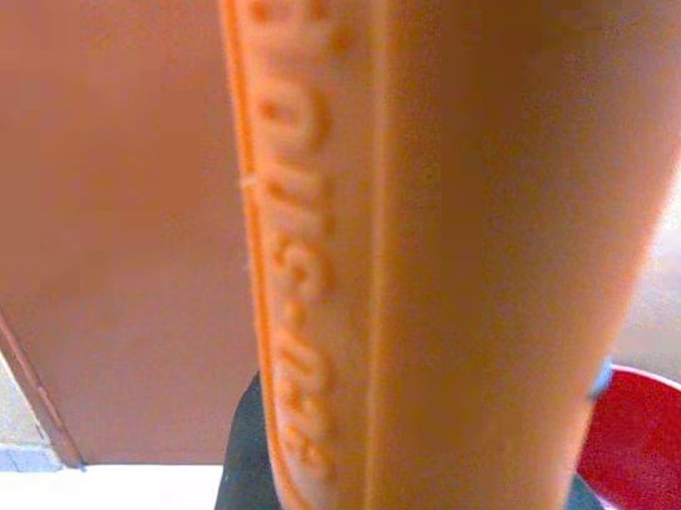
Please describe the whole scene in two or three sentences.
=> A smooth orange object with raised lettering running along its side fills much of the view and is out of focus. Behind it on the left is a large, plain brown surface that resembles a door or panel, with a bright white area below it. A dark shape is partly hidden behind the lower part of the orange object, and a red rounded object with a pale rim is partly visible at the lower right.
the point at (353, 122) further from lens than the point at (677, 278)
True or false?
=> false
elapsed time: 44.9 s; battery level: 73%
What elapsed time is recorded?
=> 44.9 s
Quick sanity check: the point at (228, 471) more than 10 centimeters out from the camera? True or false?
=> false
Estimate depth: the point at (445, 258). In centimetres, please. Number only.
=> 4.8
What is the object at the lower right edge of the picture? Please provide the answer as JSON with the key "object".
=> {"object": "red rounded object with a pale rim, possibly a bucket or bowl"}
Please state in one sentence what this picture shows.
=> The picture shows a blurry close-up of an orange object with raised lettering, in front of a brown panel and beside a partly visible red object.
